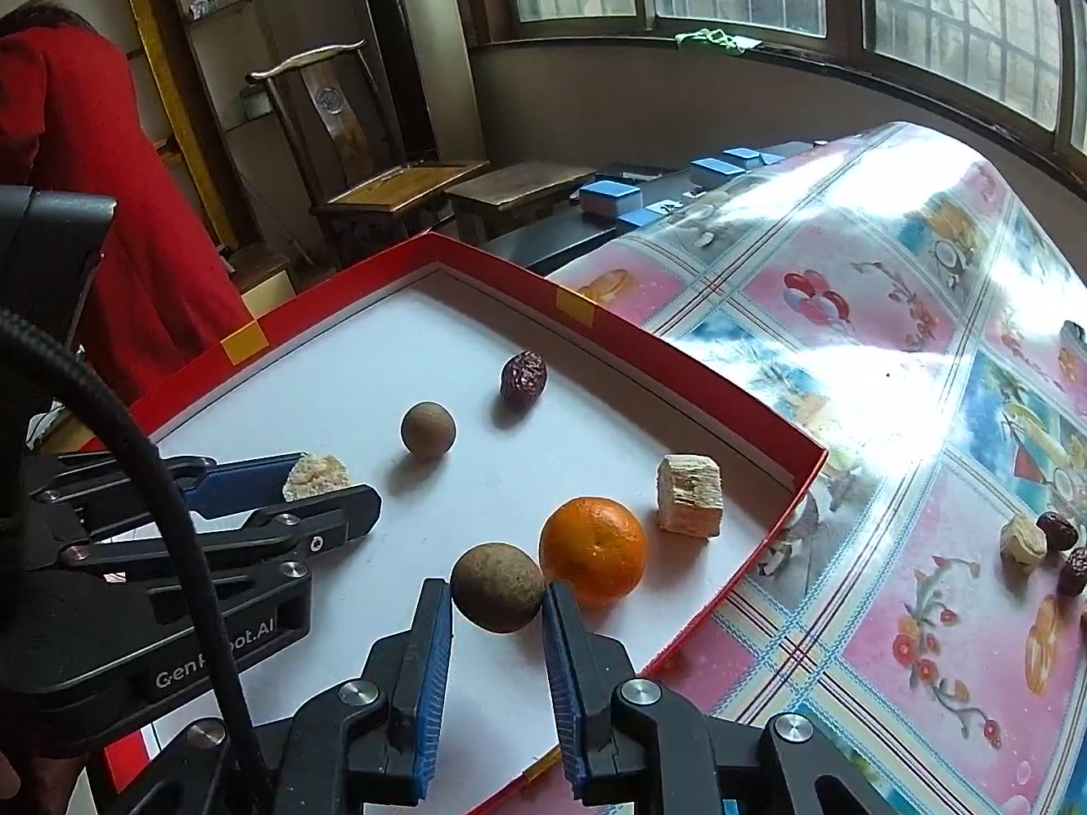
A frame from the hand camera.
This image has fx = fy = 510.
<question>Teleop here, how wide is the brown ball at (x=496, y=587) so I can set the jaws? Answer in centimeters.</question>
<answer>Looks like 2.4 cm.</answer>
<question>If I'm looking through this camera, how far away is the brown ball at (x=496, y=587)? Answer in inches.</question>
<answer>It's 4.6 in away.</answer>
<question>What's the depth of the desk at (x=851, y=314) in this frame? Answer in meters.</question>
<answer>Its depth is about 0.236 m.</answer>
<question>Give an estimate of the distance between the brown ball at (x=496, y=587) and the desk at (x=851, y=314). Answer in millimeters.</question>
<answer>Close to 275 mm.</answer>
